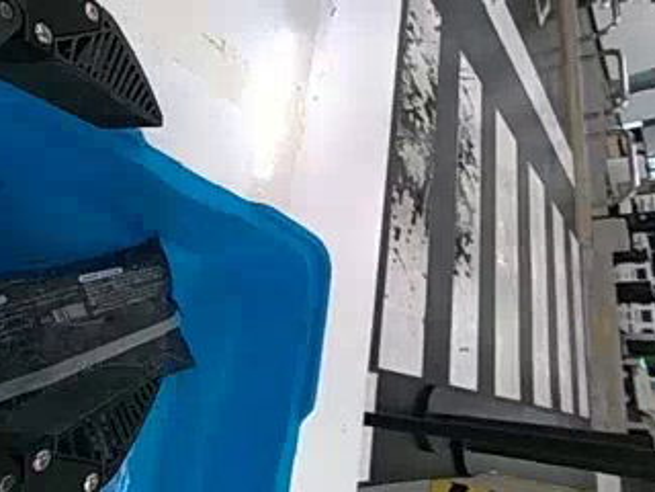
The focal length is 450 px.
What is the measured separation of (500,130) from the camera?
369.8cm

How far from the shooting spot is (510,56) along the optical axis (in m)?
4.272

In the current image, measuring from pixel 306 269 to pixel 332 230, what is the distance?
0.148 meters

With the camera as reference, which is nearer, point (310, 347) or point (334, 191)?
point (310, 347)

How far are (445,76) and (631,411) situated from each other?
7.679 meters

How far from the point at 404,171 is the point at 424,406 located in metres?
1.170

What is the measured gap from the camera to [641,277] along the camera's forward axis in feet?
26.679

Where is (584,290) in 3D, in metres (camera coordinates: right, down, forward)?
(3.494, 0.599, 6.063)

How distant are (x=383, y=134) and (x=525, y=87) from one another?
186.49 inches

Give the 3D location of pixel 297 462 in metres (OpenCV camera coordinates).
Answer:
(-0.026, 0.190, 0.389)

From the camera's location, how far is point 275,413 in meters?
0.296

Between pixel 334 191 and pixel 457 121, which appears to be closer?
pixel 334 191

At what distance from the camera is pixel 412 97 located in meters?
2.420

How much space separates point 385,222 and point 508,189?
207.6 cm

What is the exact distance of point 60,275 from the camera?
0.725 ft

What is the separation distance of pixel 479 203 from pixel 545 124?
110.96 inches

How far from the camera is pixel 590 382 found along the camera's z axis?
18.621ft

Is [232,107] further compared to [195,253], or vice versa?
[232,107]

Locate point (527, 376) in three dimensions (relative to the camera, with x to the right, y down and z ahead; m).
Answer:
(1.594, 1.041, 3.563)

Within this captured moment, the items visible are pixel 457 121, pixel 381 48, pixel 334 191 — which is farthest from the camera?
pixel 457 121

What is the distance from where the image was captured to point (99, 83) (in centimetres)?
15.8

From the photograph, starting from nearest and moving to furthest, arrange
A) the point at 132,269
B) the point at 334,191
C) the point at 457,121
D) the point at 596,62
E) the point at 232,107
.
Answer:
the point at 132,269 → the point at 232,107 → the point at 334,191 → the point at 457,121 → the point at 596,62

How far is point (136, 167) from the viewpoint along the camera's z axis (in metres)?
0.229
